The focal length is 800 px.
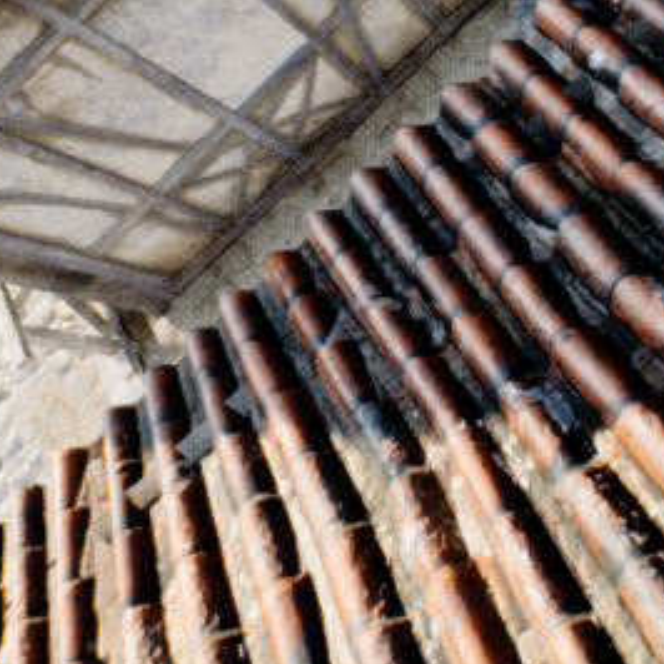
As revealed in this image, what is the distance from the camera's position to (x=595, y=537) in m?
1.51

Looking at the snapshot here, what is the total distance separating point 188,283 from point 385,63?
2.37 metres

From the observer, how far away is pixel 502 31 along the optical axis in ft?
18.1

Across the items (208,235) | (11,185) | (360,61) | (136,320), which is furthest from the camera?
(136,320)

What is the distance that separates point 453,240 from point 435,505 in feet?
2.15

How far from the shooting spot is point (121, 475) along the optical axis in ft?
8.46

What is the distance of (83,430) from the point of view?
7000 mm

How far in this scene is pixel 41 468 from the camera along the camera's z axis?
7165mm

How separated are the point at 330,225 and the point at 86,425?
5130mm

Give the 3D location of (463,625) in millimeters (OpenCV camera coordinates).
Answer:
(254, 521, 1618)

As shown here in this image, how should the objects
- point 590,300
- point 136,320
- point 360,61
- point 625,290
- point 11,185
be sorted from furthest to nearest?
point 136,320
point 360,61
point 11,185
point 590,300
point 625,290

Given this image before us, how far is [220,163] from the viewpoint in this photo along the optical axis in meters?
5.66

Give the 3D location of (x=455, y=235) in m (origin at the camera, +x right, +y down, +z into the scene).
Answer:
(0.32, -0.26, 2.04)

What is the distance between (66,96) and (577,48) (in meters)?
3.39

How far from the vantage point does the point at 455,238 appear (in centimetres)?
204

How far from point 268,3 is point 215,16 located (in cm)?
33

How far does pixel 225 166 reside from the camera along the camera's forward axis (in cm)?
571

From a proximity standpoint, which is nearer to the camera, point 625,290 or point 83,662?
point 625,290

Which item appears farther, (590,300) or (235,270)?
(235,270)

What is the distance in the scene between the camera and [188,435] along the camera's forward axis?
2452mm

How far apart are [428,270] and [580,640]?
874 millimetres

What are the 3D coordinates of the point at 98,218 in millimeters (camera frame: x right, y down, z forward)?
(-1540, -804, 5508)

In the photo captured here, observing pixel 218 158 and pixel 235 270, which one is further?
pixel 235 270
